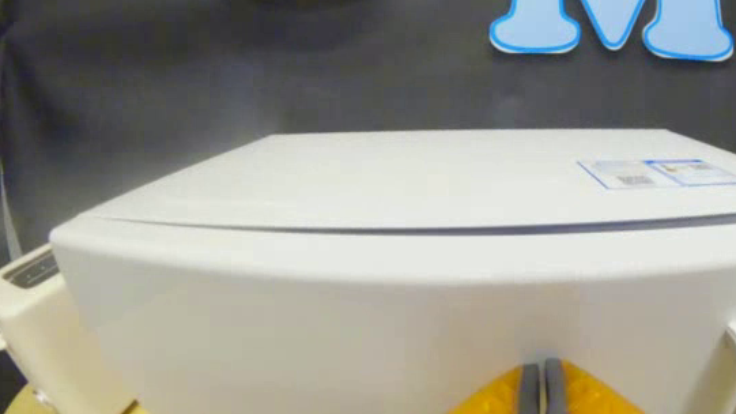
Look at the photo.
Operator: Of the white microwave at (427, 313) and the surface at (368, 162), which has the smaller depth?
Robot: The white microwave at (427, 313) is closest.
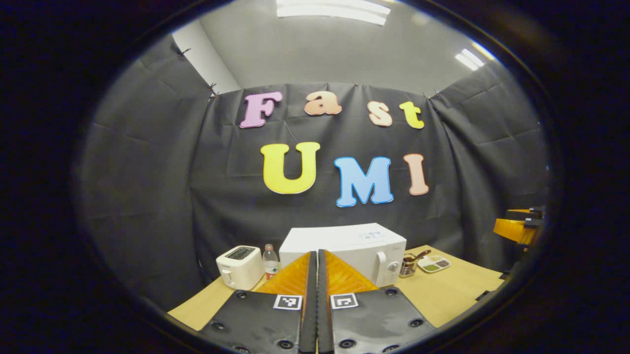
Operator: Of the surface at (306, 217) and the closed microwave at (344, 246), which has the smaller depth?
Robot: The closed microwave at (344, 246) is closest.
